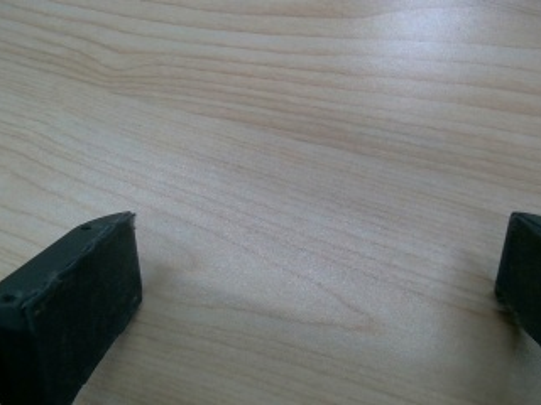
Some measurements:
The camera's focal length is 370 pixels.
farther from viewpoint the spot at (124, 39) vs the spot at (195, 161): The spot at (124, 39).
Euclidean distance the spot at (124, 39) to the spot at (296, 37): 6.6 cm.
the spot at (284, 233) camera depth: 10.4 cm.
closer: the spot at (269, 280) or the spot at (98, 97): The spot at (269, 280).
